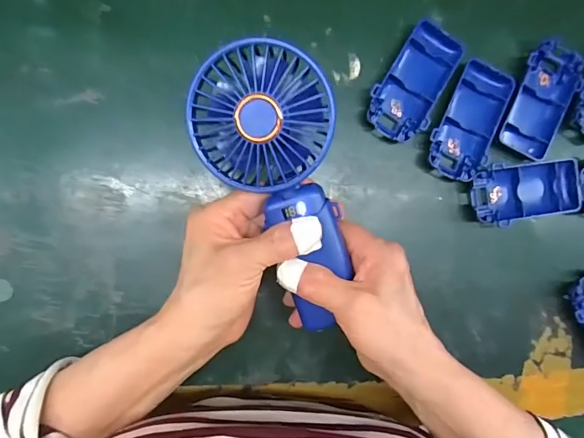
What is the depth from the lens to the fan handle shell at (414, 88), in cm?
33.6
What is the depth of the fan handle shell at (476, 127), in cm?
34.1
